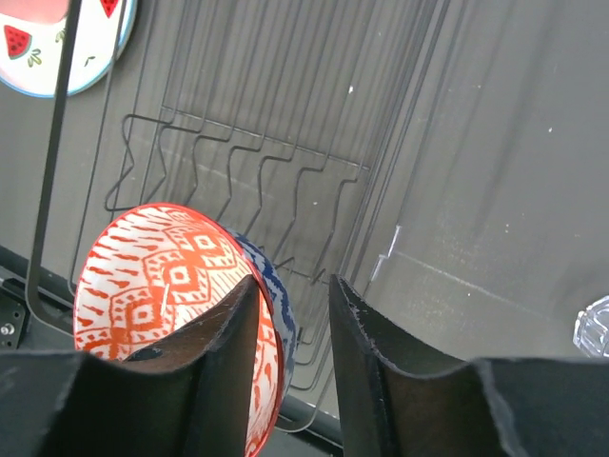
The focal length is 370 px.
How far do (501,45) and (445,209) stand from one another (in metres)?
0.141

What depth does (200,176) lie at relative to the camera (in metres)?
0.374

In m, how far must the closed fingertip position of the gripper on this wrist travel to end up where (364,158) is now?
0.216

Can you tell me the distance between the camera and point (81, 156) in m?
0.400

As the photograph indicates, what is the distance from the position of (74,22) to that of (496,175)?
34.4 centimetres

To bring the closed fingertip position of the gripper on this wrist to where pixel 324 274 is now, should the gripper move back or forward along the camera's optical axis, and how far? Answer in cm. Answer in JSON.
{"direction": "forward", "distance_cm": 21.1}

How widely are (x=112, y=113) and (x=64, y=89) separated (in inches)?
4.61

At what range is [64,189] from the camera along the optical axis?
0.410 meters

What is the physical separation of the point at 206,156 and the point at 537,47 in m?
0.304

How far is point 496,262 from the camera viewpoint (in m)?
0.326

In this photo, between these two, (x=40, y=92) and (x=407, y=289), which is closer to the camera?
(x=407, y=289)

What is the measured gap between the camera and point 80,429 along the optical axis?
0.030 meters

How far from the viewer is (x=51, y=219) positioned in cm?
41.8

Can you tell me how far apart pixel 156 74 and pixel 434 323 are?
0.361 meters

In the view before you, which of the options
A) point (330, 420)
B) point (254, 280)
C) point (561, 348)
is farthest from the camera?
point (330, 420)

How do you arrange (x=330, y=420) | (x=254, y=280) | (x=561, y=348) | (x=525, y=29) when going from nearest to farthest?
(x=254, y=280) → (x=525, y=29) → (x=561, y=348) → (x=330, y=420)

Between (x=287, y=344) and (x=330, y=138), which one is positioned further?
(x=330, y=138)

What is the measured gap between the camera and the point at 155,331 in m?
0.192

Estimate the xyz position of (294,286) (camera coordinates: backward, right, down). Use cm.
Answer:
(-36.8, -1.0, 5.3)

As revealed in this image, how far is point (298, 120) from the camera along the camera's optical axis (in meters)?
0.346

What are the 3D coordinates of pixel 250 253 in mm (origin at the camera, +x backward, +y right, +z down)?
(-148, -21, 9)

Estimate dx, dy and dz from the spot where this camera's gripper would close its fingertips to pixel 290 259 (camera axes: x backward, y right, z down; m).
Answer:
(-0.214, -0.010, 0.007)

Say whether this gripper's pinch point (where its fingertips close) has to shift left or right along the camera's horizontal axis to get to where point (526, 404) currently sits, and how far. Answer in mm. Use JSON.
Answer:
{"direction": "right", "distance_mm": 23}

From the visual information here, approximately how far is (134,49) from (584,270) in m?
0.465

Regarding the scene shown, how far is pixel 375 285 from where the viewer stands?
0.351 metres

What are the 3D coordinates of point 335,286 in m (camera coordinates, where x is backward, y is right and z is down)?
(-0.126, 0.010, 0.018)
